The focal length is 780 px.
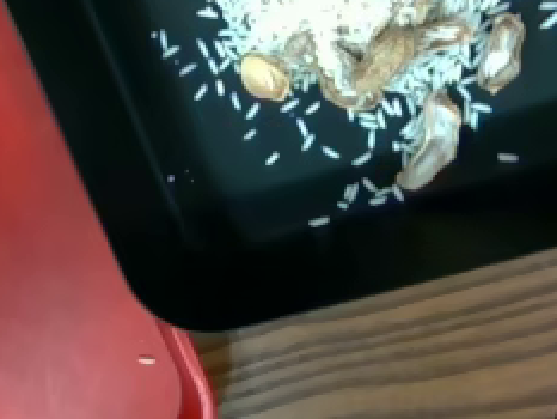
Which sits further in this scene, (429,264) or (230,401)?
(230,401)

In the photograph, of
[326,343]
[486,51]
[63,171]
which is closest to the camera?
[486,51]

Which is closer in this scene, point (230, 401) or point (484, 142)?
point (484, 142)

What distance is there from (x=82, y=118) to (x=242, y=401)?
5.14 inches

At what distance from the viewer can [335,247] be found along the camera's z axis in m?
0.269

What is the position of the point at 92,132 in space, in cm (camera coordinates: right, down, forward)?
(-5.9, -2.4, 24.0)

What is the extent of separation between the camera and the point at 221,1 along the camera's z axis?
0.244m

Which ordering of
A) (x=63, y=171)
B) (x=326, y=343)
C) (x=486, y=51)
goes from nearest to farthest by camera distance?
(x=486, y=51), (x=63, y=171), (x=326, y=343)

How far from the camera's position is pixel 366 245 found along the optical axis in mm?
265

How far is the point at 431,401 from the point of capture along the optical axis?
298mm

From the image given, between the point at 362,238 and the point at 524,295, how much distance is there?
0.060 metres

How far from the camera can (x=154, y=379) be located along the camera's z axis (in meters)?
0.303

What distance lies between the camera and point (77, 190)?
27.4 centimetres

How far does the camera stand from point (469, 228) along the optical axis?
255 mm

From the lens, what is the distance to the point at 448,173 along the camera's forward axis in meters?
0.262

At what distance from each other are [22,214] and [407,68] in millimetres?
146

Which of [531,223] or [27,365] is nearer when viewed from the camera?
[531,223]

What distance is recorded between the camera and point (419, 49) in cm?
24.1

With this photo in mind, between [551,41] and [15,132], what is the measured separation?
7.07 inches

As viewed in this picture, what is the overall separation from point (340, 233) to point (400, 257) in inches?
0.99

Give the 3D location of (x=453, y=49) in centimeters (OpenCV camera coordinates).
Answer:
(5.3, -5.0, 24.4)

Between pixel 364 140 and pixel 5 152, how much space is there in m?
0.127

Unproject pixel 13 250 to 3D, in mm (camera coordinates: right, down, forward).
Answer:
(-101, 16, 286)
